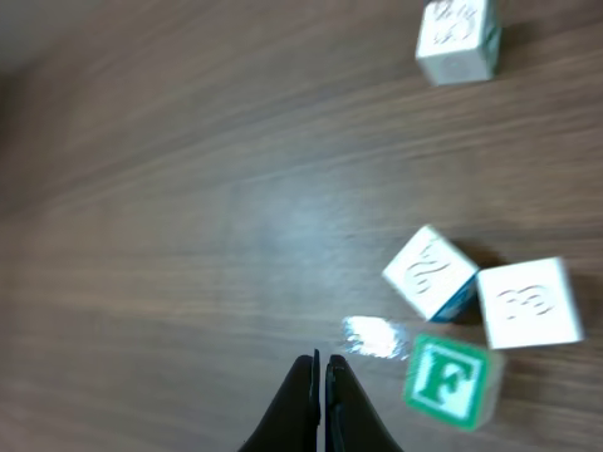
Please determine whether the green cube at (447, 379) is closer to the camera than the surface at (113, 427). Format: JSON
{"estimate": true}
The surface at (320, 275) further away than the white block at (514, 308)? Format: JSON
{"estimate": true}
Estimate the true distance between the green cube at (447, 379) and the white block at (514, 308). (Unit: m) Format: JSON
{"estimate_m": 0.038}
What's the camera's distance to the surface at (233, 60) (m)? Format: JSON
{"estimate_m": 0.340}
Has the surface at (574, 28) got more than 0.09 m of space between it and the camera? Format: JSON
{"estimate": true}
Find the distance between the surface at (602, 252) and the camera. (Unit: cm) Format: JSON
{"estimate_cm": 15.9}
